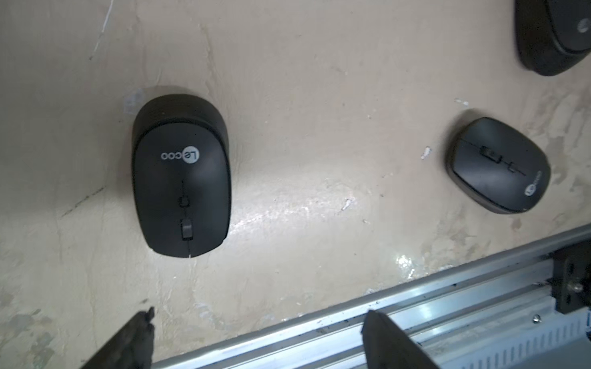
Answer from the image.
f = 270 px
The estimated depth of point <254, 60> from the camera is 17 cm.
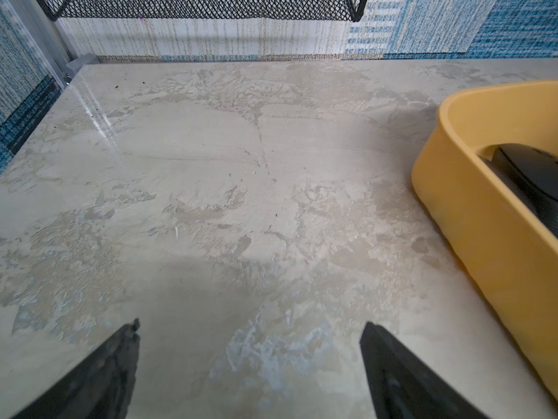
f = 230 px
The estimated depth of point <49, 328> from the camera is 14 cm.
